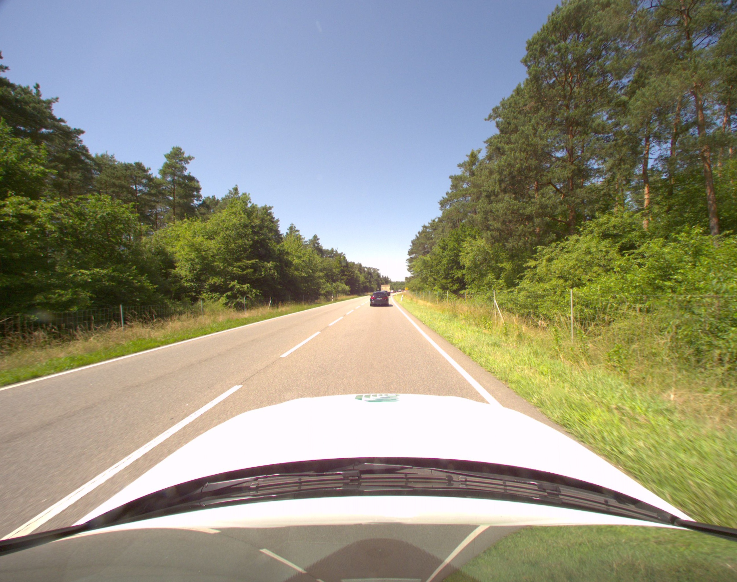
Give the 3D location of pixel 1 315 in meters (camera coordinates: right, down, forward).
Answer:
(-16.12, 1.14, 11.93)

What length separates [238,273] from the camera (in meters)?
25.3

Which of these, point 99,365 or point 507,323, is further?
point 507,323

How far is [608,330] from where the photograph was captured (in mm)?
6752

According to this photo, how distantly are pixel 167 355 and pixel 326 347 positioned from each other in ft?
12.7

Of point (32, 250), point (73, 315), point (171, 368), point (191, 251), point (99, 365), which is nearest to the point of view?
point (171, 368)

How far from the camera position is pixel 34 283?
12443mm

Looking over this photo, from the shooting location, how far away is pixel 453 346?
7.37m

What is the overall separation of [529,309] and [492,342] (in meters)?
7.05

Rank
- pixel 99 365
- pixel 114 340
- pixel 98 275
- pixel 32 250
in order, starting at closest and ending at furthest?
pixel 99 365
pixel 114 340
pixel 32 250
pixel 98 275

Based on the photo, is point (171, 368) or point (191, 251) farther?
point (191, 251)

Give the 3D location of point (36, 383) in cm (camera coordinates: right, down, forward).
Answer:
(-599, 166, 489)

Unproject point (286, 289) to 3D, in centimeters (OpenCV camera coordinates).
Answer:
(-1107, -4, 3499)

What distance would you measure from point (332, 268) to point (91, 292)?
64046mm

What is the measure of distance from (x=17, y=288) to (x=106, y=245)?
6.17 metres

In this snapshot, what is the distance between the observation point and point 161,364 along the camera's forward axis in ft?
19.8

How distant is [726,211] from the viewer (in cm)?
1137

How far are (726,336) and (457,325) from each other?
21.8 feet

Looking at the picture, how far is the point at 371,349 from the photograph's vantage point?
7158 mm

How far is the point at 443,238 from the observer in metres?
47.5

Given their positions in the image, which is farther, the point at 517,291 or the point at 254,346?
the point at 517,291

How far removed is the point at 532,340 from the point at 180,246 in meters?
28.6

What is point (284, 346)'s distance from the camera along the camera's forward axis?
7.73 m
